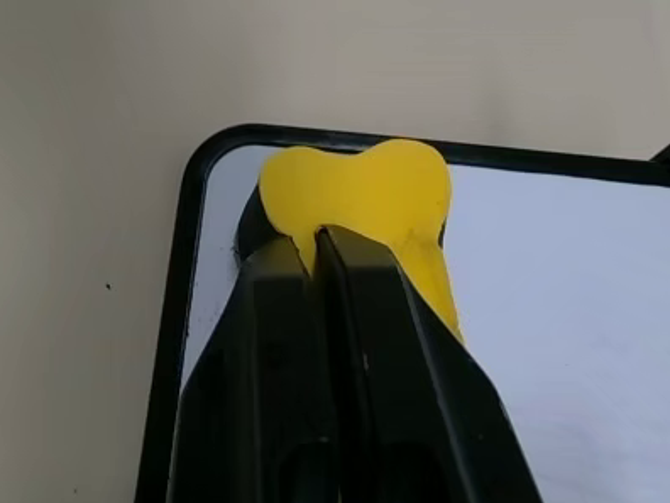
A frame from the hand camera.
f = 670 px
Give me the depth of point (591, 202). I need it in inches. Around 5.2 inches.
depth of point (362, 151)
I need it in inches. Somewhere near 4.4 inches.
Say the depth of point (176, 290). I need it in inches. I'd say 4.3 inches.
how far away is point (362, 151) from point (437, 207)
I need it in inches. approx 0.7 inches
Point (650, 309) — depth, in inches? Close to 5.0 inches.
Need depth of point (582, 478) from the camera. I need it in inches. The depth is 4.5 inches.
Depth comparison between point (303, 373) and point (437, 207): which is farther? It's point (437, 207).
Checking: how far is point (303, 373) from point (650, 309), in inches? It comes to 3.2 inches.
